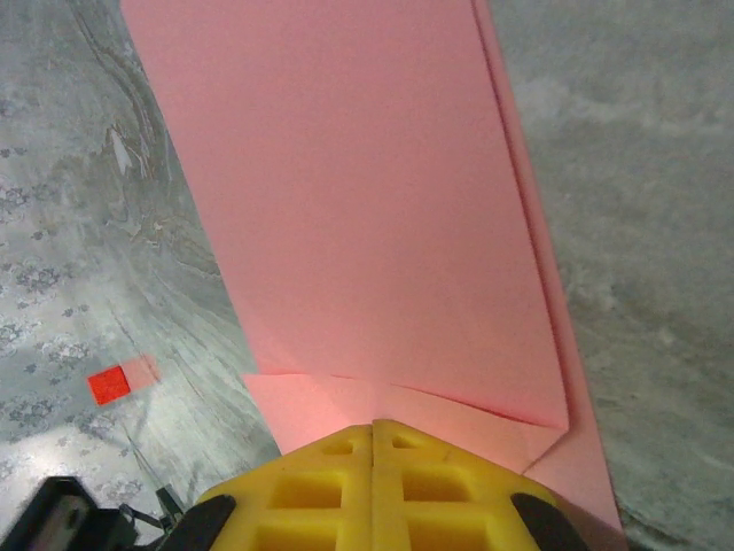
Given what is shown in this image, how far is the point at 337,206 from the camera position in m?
0.081

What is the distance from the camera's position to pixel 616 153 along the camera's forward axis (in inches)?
1.72

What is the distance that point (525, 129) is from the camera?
0.050 metres

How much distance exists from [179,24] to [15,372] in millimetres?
684

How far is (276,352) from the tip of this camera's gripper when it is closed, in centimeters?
4.3

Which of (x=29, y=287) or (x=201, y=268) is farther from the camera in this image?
(x=29, y=287)

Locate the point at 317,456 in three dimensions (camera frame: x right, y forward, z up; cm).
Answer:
(-0.9, 7.6, -3.1)

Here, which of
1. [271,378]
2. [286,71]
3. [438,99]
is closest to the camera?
[438,99]

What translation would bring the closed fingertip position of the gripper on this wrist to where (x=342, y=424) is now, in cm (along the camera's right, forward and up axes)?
(-0.7, 1.4, 0.0)

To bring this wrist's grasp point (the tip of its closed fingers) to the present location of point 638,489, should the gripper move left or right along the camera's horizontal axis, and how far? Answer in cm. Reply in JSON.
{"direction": "right", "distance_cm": 3.1}

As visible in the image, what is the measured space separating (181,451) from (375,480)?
0.302 m

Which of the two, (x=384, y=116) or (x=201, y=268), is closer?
(x=384, y=116)

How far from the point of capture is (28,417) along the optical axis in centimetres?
60.8

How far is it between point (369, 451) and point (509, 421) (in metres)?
0.025

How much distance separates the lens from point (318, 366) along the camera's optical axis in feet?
0.353

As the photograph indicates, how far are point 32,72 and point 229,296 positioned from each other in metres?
0.268

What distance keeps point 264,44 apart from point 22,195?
695 millimetres

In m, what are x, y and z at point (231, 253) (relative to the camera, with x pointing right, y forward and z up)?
(-0.039, 0.127, 0.006)

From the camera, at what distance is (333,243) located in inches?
3.39

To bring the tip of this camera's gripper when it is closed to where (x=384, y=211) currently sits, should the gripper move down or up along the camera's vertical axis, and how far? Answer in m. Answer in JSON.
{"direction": "up", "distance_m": 0.046}

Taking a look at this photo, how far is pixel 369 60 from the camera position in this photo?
64 mm

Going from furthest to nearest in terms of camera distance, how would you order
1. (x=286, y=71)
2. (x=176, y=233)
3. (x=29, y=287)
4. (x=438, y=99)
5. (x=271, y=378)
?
1. (x=29, y=287)
2. (x=176, y=233)
3. (x=271, y=378)
4. (x=286, y=71)
5. (x=438, y=99)

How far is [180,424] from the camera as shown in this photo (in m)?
0.287

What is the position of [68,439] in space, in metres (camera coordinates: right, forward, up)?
(-0.431, 0.635, -0.234)

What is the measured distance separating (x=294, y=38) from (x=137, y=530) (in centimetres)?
18.5

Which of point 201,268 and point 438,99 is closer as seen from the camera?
point 438,99

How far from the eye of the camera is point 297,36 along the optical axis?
7.4 cm
